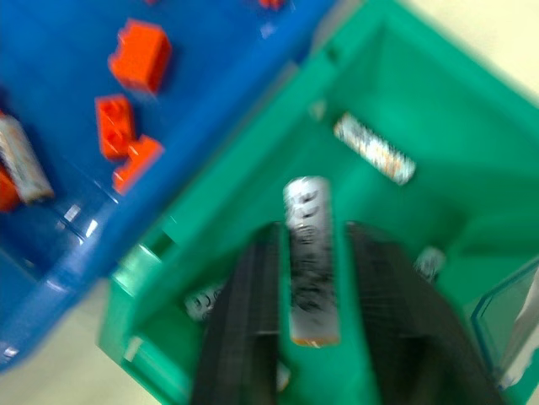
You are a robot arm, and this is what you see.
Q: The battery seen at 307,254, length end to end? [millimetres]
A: Maybe 50mm.
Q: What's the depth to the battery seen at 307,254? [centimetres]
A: I'd say 10cm.
